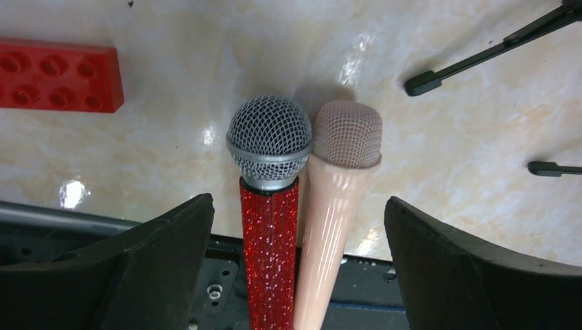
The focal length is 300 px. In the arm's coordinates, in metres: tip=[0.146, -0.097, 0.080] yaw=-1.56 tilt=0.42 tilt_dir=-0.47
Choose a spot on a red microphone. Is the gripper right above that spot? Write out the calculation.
Red microphone: pixel (270, 144)
Spot straight below the gripper: (286, 178)
Gap right in the picture ≈ -0.010 m
Gap up in the picture ≈ 0.023 m
Picture right, in the arm's axes = (cos(yaw), sin(yaw)) = (cos(-1.56), sin(-1.56)) = (0.011, -1.000)
Picture up, in the arm's axes = (-sin(yaw), cos(yaw)) = (1.000, 0.011)
Move = gap right × picture right + gap up × picture up = -0.010 × (0.011, -1.000) + 0.023 × (1.000, 0.011) = (0.023, 0.010) m
New position = tip + move = (0.146, -0.097) + (0.023, 0.010) = (0.169, -0.087) m
Distance to move = √(0.023² + 0.010²) = 0.025 m
Lined up (within 0.02 m)? 0.025 ≥ 0.02, so no
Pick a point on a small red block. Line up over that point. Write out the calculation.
Small red block: pixel (57, 75)
Spot straight below the gripper: (286, 178)
Gap right in the picture ≈ -0.110 m
Gap up in the picture ≈ 0.057 m
Picture right, in the arm's axes = (cos(yaw), sin(yaw)) = (cos(-1.56), sin(-1.56)) = (0.011, -1.000)
Picture up, in the arm's axes = (-sin(yaw), cos(yaw)) = (1.000, 0.011)
Move = gap right × picture right + gap up × picture up = -0.110 × (0.011, -1.000) + 0.057 × (1.000, 0.011) = (0.056, 0.111) m
New position = tip + move = (0.146, -0.097) + (0.056, 0.111) = (0.202, 0.014) m
Distance to move = √(0.056² + 0.111²) = 0.124 m
Lined up to begin with (within 0.02 m)? 0.124 ≥ 0.02, so no
